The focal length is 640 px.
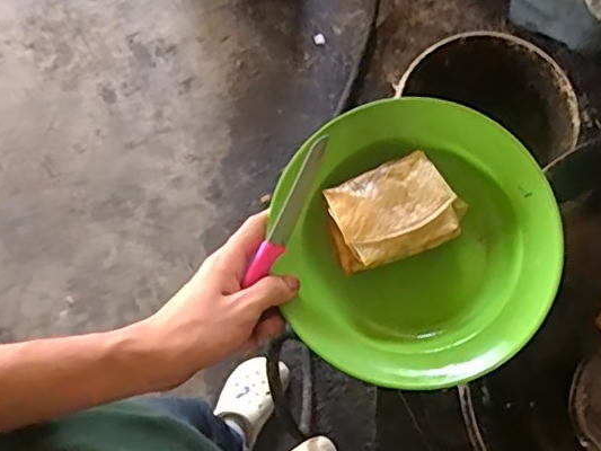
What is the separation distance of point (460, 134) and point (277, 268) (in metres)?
0.18

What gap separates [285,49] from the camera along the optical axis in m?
1.65

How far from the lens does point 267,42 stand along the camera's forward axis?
5.449ft

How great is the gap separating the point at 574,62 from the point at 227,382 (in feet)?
3.88

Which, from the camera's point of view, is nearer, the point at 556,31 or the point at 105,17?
the point at 556,31

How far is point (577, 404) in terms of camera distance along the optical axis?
683mm

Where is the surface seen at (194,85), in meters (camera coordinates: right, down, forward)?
(-0.263, -0.349, 1.617)

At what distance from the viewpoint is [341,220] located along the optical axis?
0.47 m

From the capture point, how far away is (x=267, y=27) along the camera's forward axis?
1677 mm

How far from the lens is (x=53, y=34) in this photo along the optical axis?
1690mm

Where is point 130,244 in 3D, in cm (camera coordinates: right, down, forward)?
(-41.0, 4.5, 157.4)

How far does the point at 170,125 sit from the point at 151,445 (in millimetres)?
1191

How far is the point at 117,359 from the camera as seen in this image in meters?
0.40

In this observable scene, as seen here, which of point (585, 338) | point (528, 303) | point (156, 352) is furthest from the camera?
point (585, 338)

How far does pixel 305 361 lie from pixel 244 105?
660 mm

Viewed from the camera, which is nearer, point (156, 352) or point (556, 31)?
point (156, 352)

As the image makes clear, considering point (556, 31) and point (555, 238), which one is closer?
point (555, 238)

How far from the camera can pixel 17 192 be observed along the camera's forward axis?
162.1 centimetres

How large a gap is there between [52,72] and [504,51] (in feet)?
3.68

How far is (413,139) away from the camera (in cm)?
50.0

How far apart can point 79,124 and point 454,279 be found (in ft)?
4.43

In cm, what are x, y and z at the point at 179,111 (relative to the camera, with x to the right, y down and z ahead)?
(-29.7, -28.3, 160.6)

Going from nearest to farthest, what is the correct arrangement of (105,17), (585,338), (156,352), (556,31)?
(156,352), (585,338), (556,31), (105,17)
